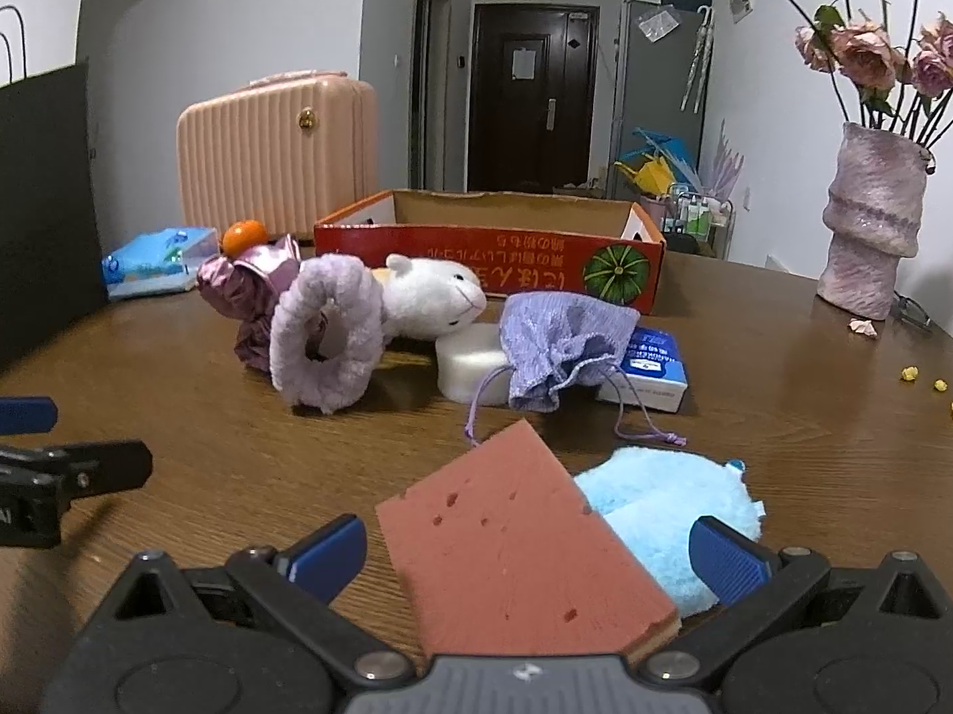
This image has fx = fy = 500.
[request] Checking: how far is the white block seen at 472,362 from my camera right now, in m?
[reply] The white block seen at 472,362 sits about 0.286 m away.
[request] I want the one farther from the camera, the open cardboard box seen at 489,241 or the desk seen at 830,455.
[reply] the open cardboard box
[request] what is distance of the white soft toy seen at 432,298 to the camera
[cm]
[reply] I'd estimate 27.3 cm.
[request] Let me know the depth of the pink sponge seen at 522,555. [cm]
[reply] 14.8 cm or so.
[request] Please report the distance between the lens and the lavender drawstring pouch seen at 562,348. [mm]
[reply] It's about 257 mm away.
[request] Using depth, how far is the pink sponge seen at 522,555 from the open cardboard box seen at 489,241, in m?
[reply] Somewhere around 0.324 m.
